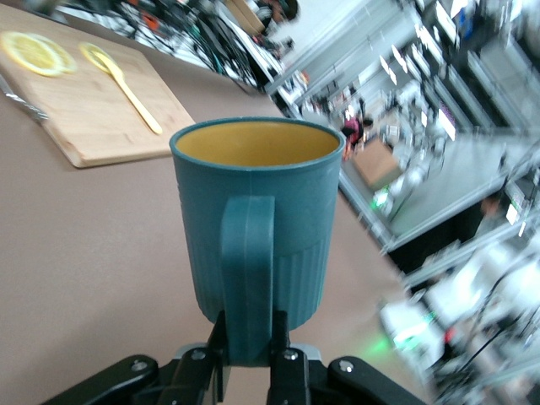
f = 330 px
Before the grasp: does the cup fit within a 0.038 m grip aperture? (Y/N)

N.

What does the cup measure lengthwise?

Around 0.121 m.

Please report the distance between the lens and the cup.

Around 0.110 m.

